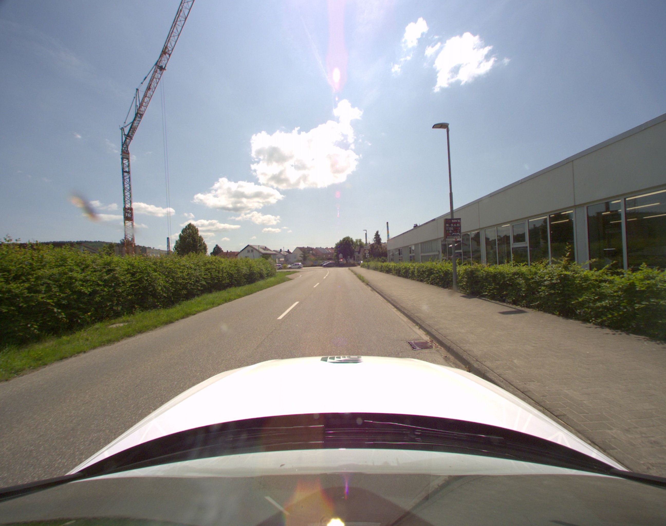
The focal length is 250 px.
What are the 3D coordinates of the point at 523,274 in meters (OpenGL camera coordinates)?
(4.76, -0.33, -6.37)

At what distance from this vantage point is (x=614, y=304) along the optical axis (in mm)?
4327

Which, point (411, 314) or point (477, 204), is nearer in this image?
point (411, 314)

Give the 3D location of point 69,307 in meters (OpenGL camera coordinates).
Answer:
(-7.41, -1.25, -6.89)

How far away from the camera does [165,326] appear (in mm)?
7284

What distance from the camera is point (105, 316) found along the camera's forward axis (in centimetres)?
768

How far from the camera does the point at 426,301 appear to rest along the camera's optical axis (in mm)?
8204

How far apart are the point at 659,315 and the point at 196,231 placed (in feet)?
208

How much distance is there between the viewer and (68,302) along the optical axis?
6.46m

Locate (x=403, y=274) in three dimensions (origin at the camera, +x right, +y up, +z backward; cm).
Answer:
(490, -95, -1869)

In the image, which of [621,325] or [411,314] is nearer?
[621,325]

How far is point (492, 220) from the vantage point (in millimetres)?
11920

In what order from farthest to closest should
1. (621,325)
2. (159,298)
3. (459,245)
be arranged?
(459,245) > (159,298) > (621,325)

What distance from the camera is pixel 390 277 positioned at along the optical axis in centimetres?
1925

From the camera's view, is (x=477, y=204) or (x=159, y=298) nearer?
(x=159, y=298)

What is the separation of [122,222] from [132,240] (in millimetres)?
4193

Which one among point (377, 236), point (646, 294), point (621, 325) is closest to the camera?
point (646, 294)

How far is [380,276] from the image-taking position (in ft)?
71.8

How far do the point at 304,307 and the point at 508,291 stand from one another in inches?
245

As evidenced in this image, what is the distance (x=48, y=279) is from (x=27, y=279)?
22.2 inches

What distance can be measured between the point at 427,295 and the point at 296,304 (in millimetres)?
4870

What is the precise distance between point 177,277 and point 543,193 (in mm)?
15023

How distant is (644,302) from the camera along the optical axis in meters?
3.87
